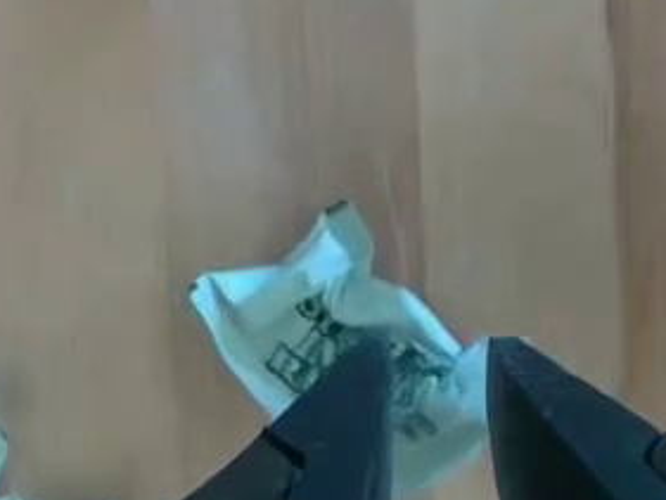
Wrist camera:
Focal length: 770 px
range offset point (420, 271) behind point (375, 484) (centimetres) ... 5.1
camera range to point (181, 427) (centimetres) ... 13.5
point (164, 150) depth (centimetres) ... 13.1
